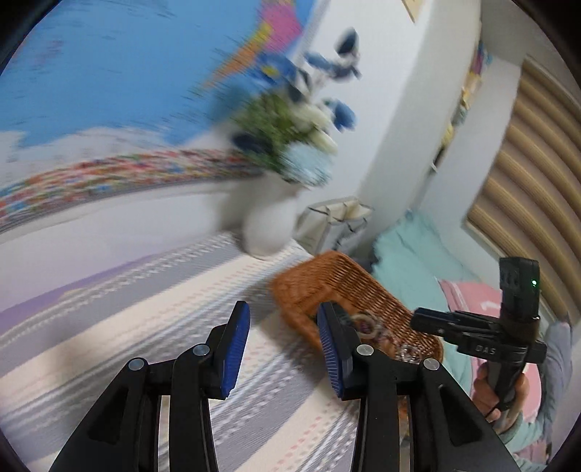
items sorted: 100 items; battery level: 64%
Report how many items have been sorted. 100 items
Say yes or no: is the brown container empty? No, it holds small items.
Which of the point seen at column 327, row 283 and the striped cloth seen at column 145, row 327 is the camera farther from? The point seen at column 327, row 283.
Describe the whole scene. A striped cloth covers a surface holding a white vase of blue and white flowers and an open brown container with small items inside. A colourful picture hangs on the white wall behind, and folded or draped fabrics in mint and pink lie off to the right. Black gripper parts reach in from the bottom, and another black robotic gripper is visible on the right near a person's hand.
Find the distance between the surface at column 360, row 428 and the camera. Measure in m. 0.046 m.
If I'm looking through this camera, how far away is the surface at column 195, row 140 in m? 0.281 m.
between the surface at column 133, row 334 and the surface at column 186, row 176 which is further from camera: The surface at column 186, row 176.
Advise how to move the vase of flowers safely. Grip the vase body and keep it upright.
